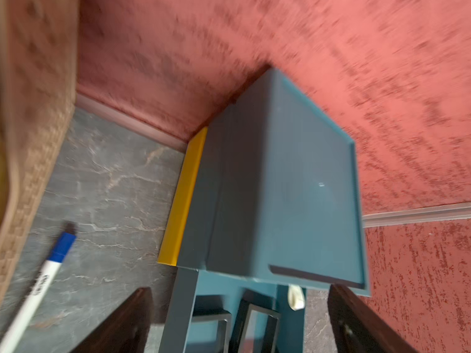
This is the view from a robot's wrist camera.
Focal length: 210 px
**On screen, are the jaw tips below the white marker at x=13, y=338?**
No.

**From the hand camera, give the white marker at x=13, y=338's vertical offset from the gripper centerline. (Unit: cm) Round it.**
Approximately 14 cm down.

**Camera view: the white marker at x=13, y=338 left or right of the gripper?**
left

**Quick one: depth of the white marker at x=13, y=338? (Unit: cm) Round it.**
About 21 cm.

